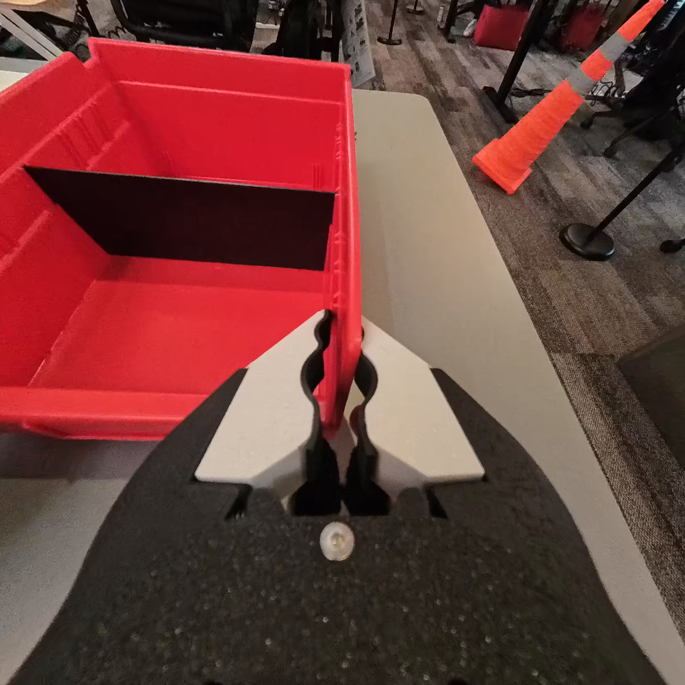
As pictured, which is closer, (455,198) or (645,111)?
(455,198)

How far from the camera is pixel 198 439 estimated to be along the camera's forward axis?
7.2 centimetres

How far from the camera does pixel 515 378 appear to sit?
8.52 inches

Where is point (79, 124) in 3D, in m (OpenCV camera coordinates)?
(-0.197, -0.163, 0.215)

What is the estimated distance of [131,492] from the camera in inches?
2.39

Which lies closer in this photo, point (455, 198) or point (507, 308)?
point (507, 308)

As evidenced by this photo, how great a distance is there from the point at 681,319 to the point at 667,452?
2.122ft

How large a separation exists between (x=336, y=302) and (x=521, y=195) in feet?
6.265

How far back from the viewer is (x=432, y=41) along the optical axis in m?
2.999

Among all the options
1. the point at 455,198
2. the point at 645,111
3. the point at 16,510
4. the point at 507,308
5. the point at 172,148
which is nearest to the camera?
the point at 16,510

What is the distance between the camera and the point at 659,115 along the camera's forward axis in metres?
1.857

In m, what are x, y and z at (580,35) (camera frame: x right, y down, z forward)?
(2.524, -3.250, 3.046)

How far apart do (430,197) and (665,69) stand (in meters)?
2.721

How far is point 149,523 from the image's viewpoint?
5.6cm

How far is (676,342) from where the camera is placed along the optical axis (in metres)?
0.871

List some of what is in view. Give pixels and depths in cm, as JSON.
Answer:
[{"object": "red bin", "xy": [222, 130], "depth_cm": 27.8}, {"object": "divider", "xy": [192, 218], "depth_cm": 20.9}, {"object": "orange cone", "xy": [537, 122], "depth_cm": 136.8}]

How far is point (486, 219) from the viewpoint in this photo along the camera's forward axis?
1.439 meters

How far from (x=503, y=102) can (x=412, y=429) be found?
298.8 cm
